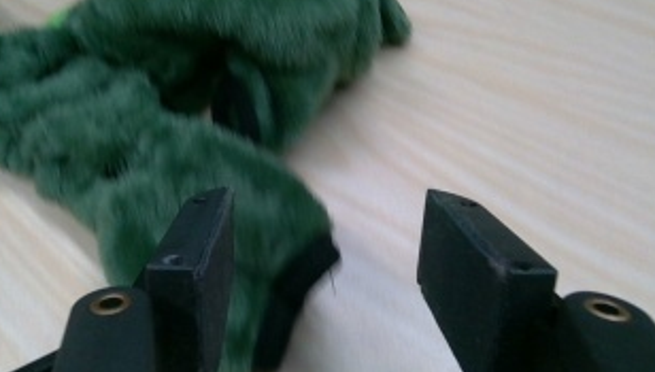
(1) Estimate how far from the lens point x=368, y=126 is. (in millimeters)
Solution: 212 mm
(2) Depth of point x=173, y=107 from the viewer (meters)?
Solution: 0.184 m
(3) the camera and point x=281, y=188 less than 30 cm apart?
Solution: yes
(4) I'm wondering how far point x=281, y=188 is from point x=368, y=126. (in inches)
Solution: 3.4 in
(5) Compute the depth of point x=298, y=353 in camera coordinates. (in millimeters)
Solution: 151 mm
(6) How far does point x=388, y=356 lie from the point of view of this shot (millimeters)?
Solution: 153 mm
